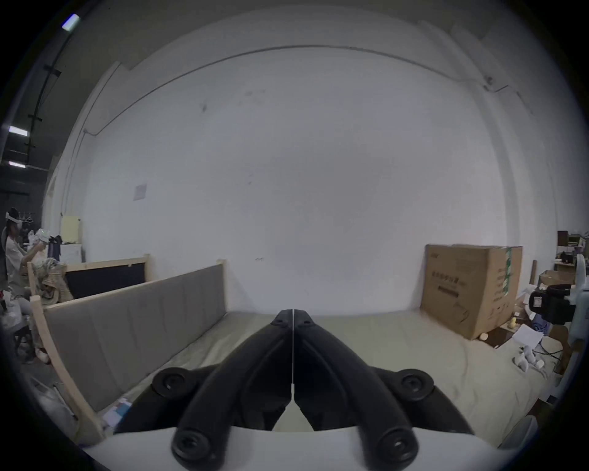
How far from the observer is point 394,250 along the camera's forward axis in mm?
1112

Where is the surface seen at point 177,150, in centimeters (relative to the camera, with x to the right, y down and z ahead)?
(-110.5, -81.0, 127.1)

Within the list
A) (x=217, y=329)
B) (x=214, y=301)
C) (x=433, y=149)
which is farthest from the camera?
(x=433, y=149)

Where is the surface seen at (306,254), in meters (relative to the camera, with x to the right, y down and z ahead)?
(0.077, 0.123, 1.162)

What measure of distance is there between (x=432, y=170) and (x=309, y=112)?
1.11 meters

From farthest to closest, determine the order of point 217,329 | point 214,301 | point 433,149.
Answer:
point 433,149 → point 214,301 → point 217,329

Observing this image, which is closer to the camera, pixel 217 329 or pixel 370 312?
pixel 217 329

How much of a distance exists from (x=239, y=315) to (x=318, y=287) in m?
0.59

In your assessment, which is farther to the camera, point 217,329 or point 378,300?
point 378,300

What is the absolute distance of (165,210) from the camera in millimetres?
1259

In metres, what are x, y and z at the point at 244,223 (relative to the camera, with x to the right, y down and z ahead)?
(-0.353, -0.092, 1.200)

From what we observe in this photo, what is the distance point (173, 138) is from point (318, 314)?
6.769 ft

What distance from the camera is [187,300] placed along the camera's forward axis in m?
0.71

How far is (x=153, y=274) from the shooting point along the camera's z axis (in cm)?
125.4

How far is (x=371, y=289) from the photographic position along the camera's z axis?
111.9cm

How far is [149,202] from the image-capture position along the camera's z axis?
1.28 metres

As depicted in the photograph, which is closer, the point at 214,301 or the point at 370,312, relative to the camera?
the point at 214,301

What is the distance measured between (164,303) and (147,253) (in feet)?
3.72

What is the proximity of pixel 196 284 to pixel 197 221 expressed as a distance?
24.10 inches

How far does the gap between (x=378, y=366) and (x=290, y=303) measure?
733 millimetres

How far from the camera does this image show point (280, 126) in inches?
46.94

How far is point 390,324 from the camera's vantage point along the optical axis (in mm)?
896

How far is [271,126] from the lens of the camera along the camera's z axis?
1.20 m
